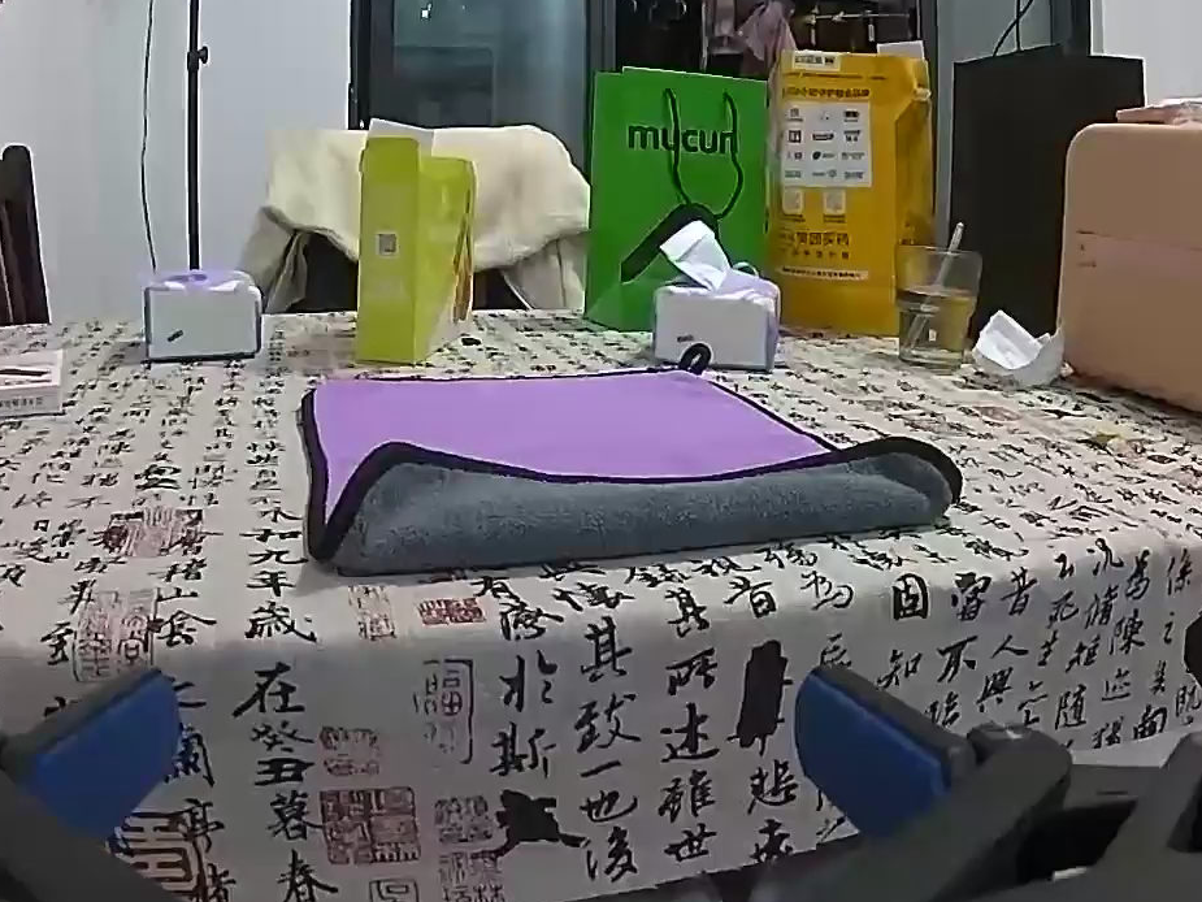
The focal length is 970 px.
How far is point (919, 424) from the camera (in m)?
0.596
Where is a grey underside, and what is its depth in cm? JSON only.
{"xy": [425, 515], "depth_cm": 36.6}
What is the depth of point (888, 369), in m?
0.783
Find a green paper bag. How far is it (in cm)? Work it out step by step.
Location: (677, 152)
Opposite edges: (592, 198), (766, 203)
Span in the image = sqrt((766 - 592)**2 + (203 - 198)**2) = 174 px
Physical span ~ 18.2 cm
Distance = focal length * physical span / span in the image = 970 * 18.2 / 174 = 101.5 cm
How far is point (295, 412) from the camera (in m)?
0.613
